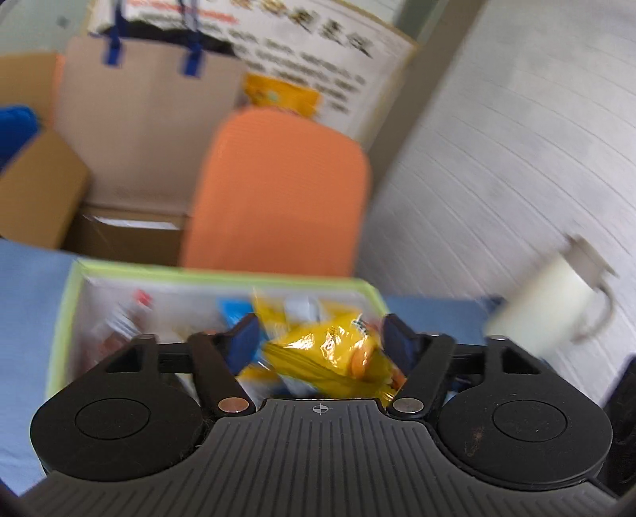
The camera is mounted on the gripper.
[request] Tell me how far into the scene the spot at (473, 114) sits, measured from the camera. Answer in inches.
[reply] Approximately 28.1 in.
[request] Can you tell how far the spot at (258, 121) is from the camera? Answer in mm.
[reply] Approximately 512 mm.
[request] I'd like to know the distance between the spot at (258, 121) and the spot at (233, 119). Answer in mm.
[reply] Approximately 49 mm.
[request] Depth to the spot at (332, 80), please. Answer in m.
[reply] Approximately 0.777 m.
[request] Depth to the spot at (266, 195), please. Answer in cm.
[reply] Approximately 56.8 cm.
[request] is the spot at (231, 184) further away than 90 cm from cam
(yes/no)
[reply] No.
